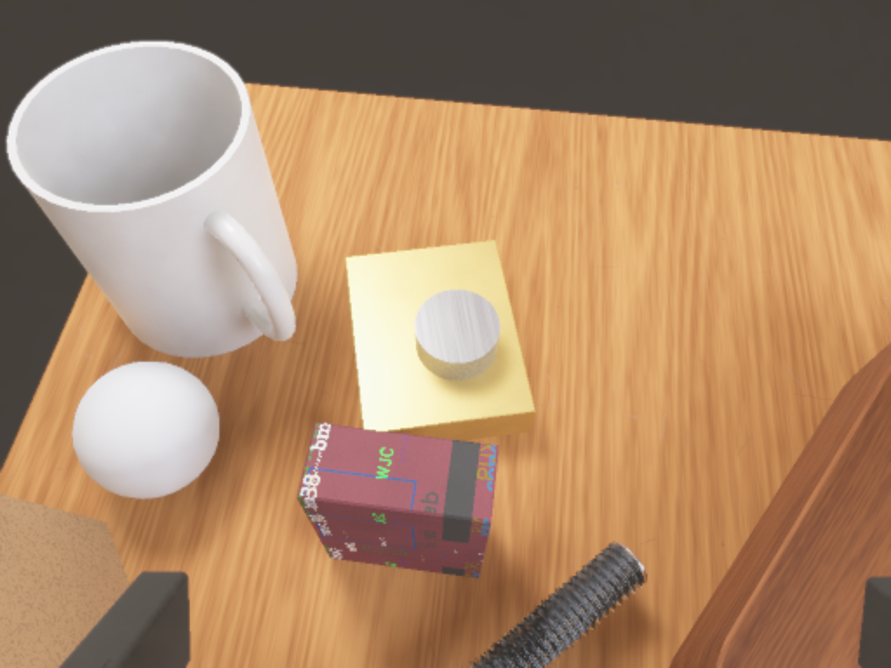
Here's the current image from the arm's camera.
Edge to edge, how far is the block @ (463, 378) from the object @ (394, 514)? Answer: 0.021 m
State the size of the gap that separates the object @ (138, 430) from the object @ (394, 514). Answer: 0.054 m
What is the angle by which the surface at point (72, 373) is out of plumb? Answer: 90 deg
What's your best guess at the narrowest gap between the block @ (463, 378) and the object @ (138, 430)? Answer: 0.060 m
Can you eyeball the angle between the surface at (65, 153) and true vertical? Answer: 0 deg
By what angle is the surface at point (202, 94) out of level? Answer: 90 deg
